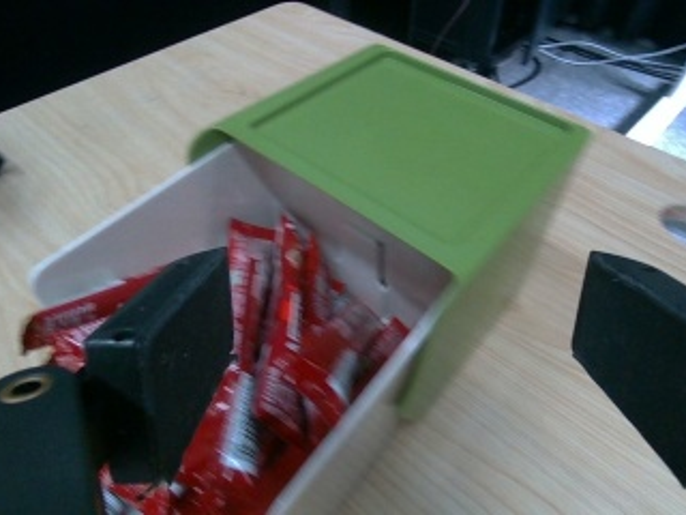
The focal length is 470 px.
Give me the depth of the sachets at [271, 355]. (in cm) The depth is 18.2 cm.
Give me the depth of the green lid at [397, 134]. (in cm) The depth is 22.6 cm.
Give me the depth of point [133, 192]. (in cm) The depth is 38.7 cm.
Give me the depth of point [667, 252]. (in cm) The depth is 34.1 cm.
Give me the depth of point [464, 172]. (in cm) The depth is 20.6 cm.
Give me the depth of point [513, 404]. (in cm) The depth is 26.5 cm.
